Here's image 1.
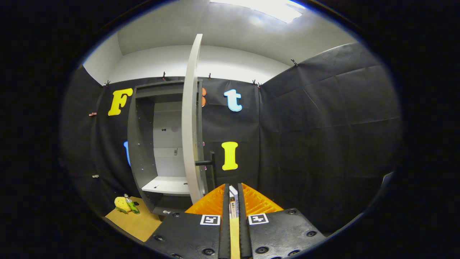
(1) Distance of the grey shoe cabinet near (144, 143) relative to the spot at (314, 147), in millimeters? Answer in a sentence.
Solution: It comes to 977 millimetres.
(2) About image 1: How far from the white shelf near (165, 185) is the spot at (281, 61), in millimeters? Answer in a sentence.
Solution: It comes to 2569 millimetres.
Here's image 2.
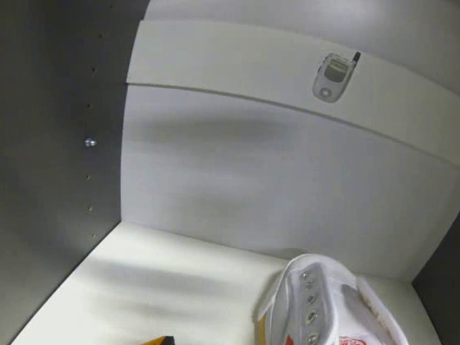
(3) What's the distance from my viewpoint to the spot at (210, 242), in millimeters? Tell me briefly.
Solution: Somewhere near 247 millimetres.
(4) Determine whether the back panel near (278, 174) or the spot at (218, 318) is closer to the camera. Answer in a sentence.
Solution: The spot at (218, 318) is the nearer one.
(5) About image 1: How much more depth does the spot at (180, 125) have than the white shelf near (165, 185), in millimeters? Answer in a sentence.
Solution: The gap is 220 millimetres.
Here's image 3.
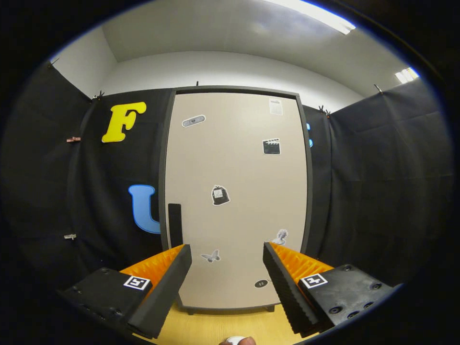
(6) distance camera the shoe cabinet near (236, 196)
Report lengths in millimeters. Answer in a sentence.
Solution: Its depth is about 295 millimetres.
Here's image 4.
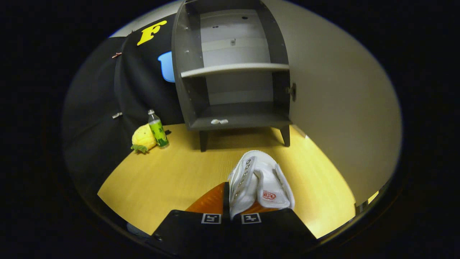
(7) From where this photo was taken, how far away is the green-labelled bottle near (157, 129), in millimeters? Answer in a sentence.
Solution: That's 436 millimetres.
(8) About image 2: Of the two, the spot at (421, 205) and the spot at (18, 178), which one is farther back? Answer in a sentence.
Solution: The spot at (421, 205) is further away.
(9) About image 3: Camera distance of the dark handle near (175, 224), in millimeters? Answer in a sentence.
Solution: I'd estimate 271 millimetres.
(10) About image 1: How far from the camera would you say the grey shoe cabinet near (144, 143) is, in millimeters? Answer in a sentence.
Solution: It's 528 millimetres away.
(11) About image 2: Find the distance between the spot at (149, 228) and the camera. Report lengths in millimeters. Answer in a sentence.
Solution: I'd say 249 millimetres.
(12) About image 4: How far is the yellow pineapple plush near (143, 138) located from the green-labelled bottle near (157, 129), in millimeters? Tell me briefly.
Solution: Around 98 millimetres.
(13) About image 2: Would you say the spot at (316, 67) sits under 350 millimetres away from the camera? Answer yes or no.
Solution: yes
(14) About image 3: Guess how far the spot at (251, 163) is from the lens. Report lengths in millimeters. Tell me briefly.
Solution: 305 millimetres from the camera.
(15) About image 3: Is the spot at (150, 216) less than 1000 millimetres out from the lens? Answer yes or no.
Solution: yes
